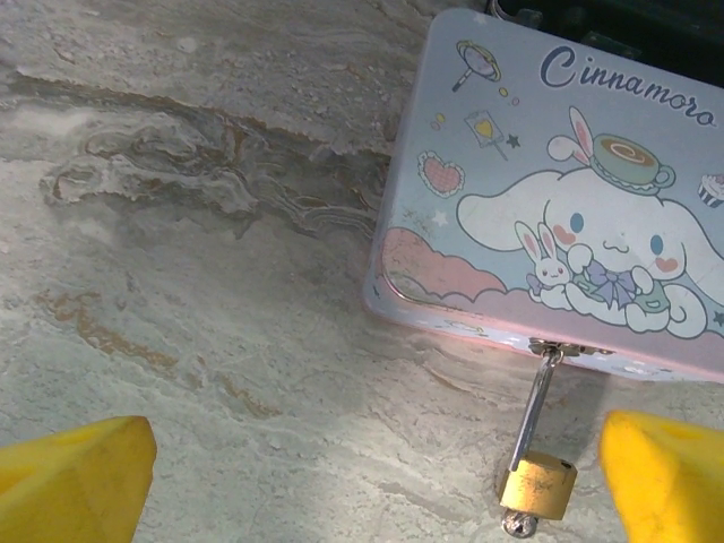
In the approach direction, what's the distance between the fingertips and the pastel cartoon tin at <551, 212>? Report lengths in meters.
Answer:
0.097
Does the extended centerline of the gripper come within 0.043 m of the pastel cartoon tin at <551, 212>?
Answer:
No.
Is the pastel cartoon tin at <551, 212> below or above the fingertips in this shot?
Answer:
Above.
